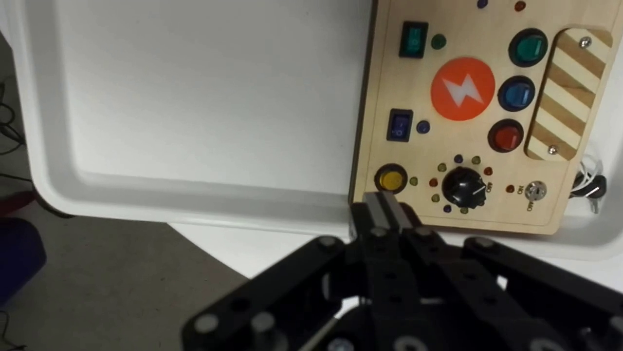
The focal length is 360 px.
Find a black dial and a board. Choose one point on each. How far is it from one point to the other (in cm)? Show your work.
Black dial: at (464, 187), depth: about 24.5 cm
Board: at (516, 215), depth: about 25.8 cm
Gap across the image: about 4.8 cm
Depth gap = 25.8 - 24.5 = 1.3 cm
Straight-line distance = sqrt(gap across the image^2 + depth gap^2) = sqrt(4.8^2 + 1.3^2) = 5.0 cm
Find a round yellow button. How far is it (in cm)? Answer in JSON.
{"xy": [391, 179], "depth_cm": 25.5}
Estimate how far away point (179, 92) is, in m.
0.262
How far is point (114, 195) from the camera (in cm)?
28.0
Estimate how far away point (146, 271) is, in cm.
111.2
